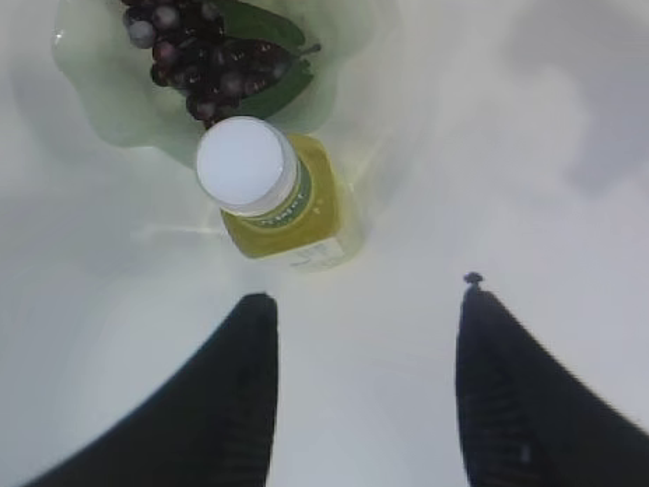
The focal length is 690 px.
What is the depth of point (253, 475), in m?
0.100
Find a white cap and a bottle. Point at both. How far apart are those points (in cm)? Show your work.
White cap: pixel (246, 163), depth ≈ 28.4 cm
Bottle: pixel (284, 203), depth ≈ 30.2 cm
Difference in the image plane ≈ 2.3 cm
Depth difference = 30.2 - 28.4 = 1.8 cm
Total distance = √(difference in the image plane² + depth difference²) = √(2.3² + 1.8²) = 2.9 cm
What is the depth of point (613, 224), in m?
0.462
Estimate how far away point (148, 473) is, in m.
0.068
